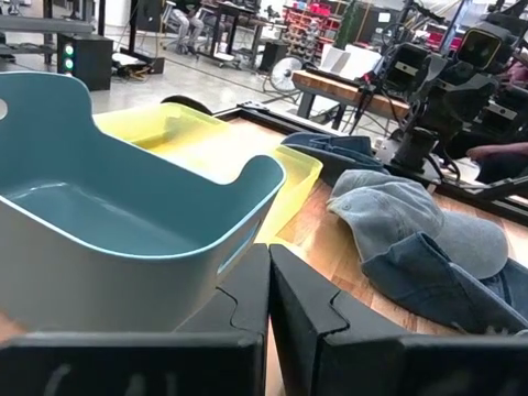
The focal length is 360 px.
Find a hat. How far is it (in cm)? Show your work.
Position in the image: (385, 205)
Edges: (330, 210), (505, 237)
Size in pixels = sqrt((505 - 330)^2 + (237 - 210)^2) = 177 px
Actual size ≈ 21.6 cm
Depth = focal length * actual size / size in pixels = 360 * 21.6 / 177 = 43.9 cm
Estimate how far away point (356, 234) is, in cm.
38.4
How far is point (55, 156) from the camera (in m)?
0.380
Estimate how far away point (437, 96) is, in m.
0.490
